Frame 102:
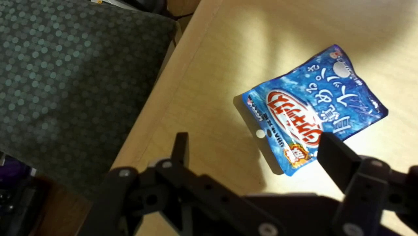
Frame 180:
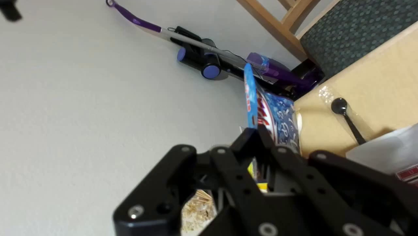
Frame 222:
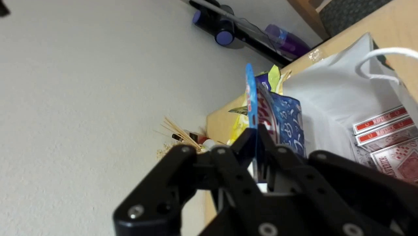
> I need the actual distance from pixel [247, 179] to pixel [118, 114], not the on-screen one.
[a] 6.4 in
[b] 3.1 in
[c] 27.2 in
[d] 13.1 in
c
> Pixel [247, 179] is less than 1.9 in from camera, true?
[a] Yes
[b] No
b
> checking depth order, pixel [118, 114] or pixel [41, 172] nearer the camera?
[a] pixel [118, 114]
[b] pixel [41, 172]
b
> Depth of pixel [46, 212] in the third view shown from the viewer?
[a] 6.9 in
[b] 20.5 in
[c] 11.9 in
b
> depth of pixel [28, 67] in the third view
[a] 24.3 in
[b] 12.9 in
a
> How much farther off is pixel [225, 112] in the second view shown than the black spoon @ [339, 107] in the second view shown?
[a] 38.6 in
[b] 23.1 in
b
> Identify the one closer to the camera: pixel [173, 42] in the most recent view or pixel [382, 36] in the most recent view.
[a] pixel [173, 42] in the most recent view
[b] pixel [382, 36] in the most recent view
b
